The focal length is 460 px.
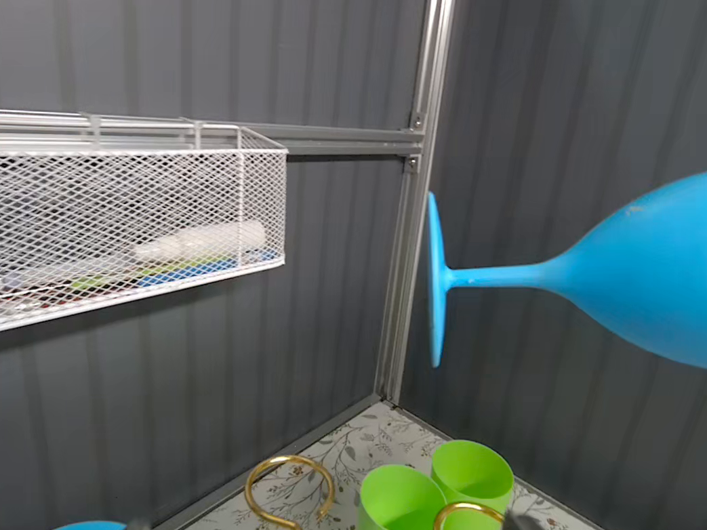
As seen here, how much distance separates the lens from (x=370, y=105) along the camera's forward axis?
0.692 meters

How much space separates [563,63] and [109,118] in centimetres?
57.2

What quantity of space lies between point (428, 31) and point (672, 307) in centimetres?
67.7

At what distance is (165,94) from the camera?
0.447 m

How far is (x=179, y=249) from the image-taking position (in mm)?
406

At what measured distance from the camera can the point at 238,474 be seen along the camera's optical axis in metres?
0.678

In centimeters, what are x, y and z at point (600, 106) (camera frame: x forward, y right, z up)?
(62.4, 32.0, 19.4)

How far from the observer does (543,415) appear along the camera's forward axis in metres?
0.735

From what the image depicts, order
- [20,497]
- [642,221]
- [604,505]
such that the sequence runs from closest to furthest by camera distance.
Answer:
[642,221] → [20,497] → [604,505]

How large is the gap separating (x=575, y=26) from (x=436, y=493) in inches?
22.66

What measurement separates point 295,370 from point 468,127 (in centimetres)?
45.6

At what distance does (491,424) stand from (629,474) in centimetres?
20.5

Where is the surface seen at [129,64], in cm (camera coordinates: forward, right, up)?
(41.3, -20.8, 17.3)

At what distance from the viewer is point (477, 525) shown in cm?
45.2

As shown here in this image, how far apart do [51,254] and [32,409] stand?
183mm

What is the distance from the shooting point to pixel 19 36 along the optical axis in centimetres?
34.7

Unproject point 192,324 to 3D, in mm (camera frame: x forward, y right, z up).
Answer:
(544, -199, -69)

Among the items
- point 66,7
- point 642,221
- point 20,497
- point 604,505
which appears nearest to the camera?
point 642,221

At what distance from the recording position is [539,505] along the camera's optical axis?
0.665 m

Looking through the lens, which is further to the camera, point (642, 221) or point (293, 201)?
point (293, 201)

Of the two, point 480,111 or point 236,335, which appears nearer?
point 236,335

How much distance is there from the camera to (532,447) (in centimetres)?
75.7

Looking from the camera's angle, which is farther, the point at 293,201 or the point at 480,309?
the point at 480,309
